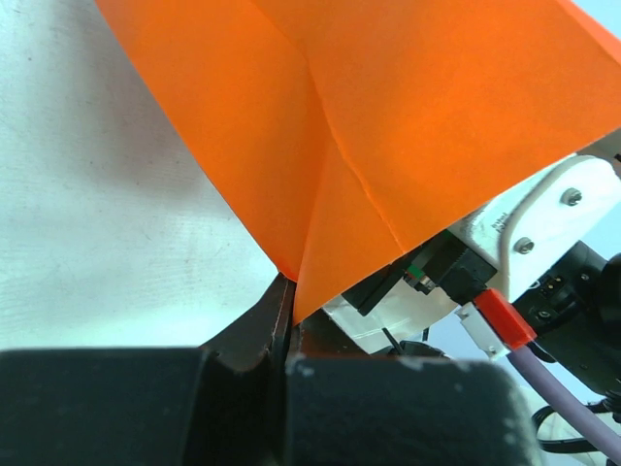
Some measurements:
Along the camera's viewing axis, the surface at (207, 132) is 146 mm out.
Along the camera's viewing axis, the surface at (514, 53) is 98 mm out.
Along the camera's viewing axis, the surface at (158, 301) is 332 mm out.
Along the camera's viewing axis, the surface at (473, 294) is 120 mm out.
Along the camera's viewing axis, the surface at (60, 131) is 256 mm out.
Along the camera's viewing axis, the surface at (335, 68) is 123 mm out.
